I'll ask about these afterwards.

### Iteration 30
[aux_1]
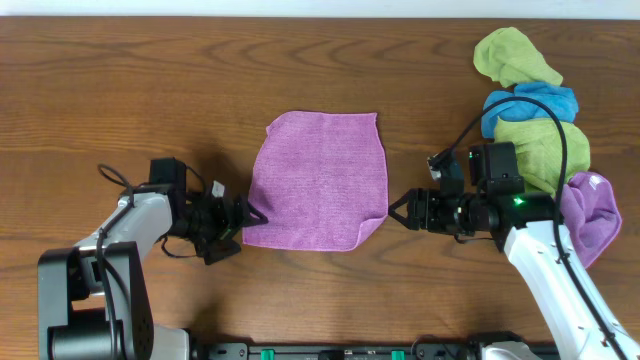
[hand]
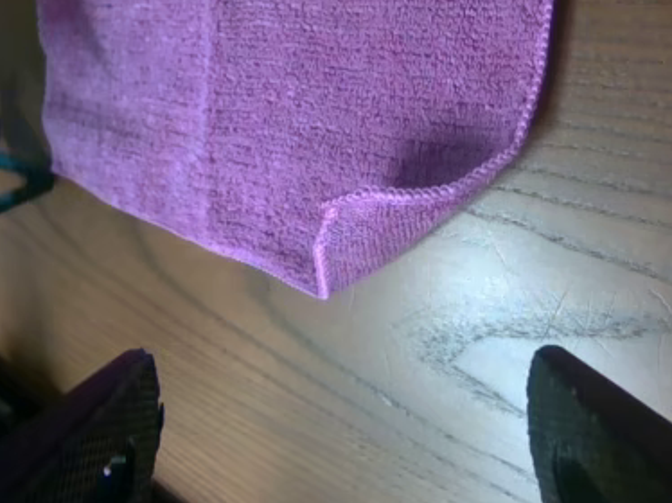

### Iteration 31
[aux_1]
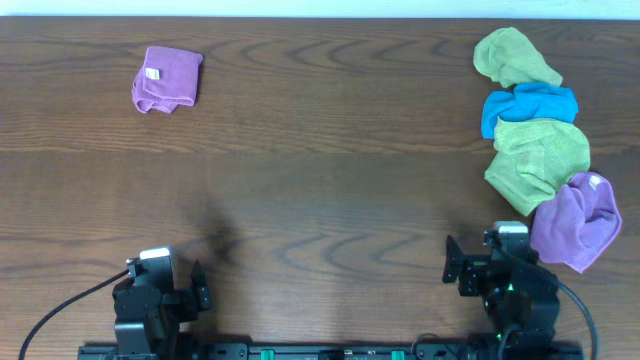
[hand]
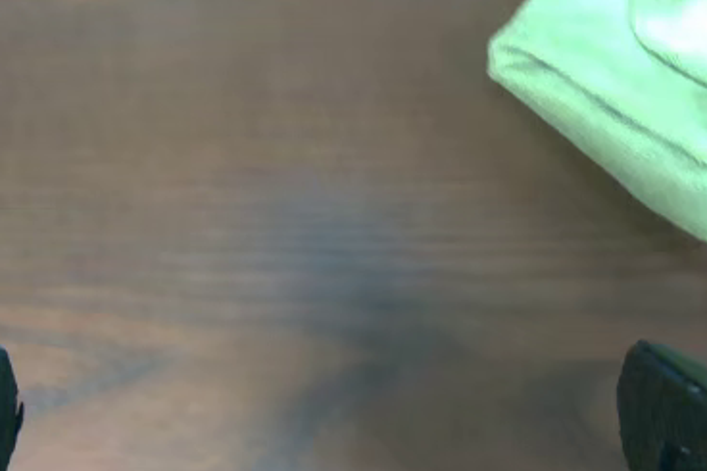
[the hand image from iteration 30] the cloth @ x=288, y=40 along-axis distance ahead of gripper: 6.5 inches
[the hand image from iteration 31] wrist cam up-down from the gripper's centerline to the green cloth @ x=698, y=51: up by 0.4 inches
